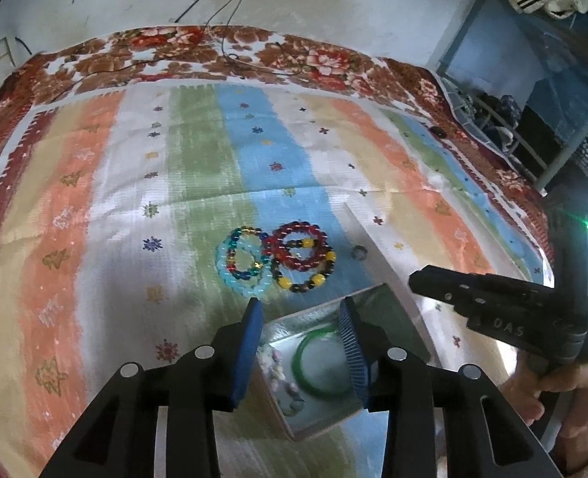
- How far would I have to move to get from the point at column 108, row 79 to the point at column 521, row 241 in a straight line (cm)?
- Best guess: 121.9 centimeters.
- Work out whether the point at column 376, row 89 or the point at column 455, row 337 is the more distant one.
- I'd go with the point at column 376, row 89.
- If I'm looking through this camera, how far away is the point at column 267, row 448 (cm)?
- Roughly 16.8 centimeters from the viewpoint.
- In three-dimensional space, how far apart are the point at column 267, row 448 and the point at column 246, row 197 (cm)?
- Approximately 29.6 centimeters.
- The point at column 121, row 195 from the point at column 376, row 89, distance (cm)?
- I'd say 97.0 centimeters.
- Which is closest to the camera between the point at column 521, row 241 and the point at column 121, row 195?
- The point at column 121, row 195 is closer to the camera.
